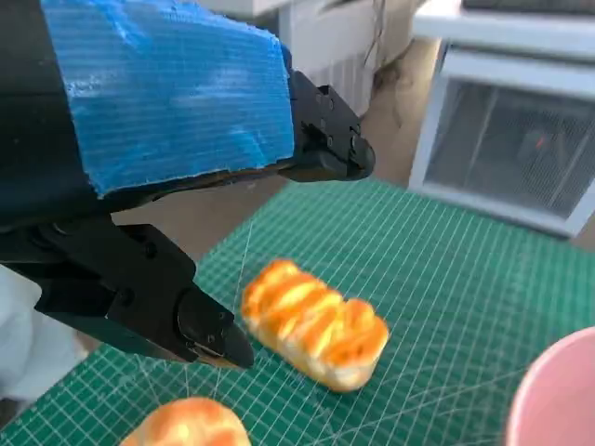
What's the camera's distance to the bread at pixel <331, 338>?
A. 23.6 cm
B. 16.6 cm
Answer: A. 23.6 cm
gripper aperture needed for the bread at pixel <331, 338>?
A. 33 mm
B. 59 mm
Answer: B. 59 mm
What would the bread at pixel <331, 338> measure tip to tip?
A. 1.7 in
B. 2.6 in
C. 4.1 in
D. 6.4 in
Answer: C. 4.1 in
